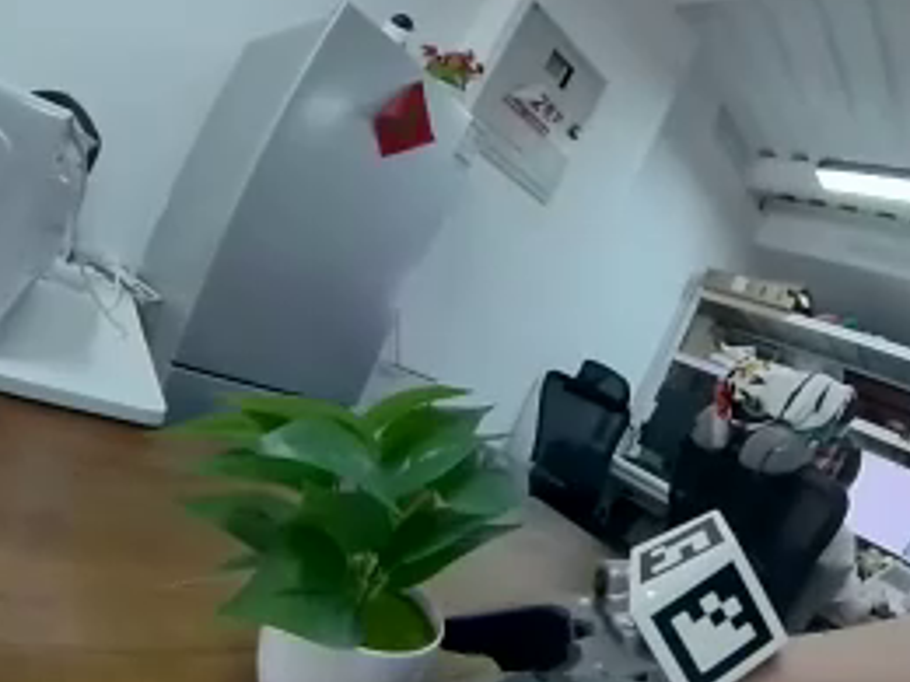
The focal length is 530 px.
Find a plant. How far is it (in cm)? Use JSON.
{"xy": [344, 522], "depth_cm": 23.0}
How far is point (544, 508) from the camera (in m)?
1.03
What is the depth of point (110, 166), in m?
1.11
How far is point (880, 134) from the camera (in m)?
2.31
